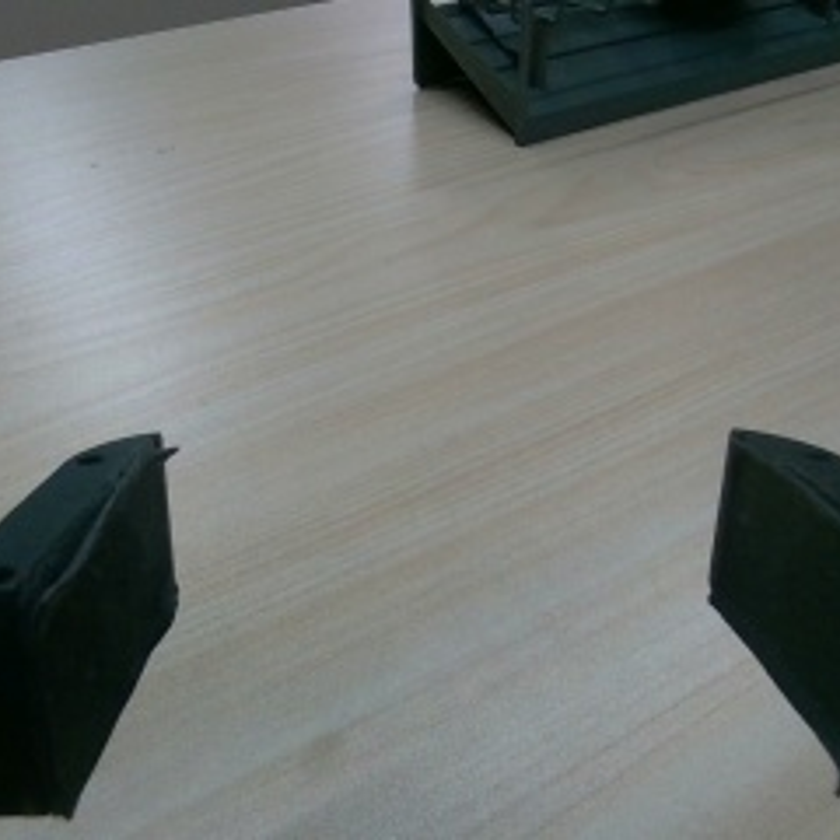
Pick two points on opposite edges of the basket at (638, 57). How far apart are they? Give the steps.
Actual span ≈ 21.6 cm
Opposite edges: (414, 73), (803, 73)
Apparent span = 803 − 414 = 389 px
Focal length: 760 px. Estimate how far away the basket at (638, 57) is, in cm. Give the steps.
Distance from the camera = focal length × actual span ÷ apparent span = 760 × 21.6 ÷ 389 = 42.2 cm
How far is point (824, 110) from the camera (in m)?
0.386
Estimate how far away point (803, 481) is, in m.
0.084
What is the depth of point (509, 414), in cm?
23.0
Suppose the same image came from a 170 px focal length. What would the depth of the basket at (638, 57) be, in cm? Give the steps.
Distance from the camera = focal length × actual span ÷ apparent span = 170 × 21.6 ÷ 389 = 9.4 cm
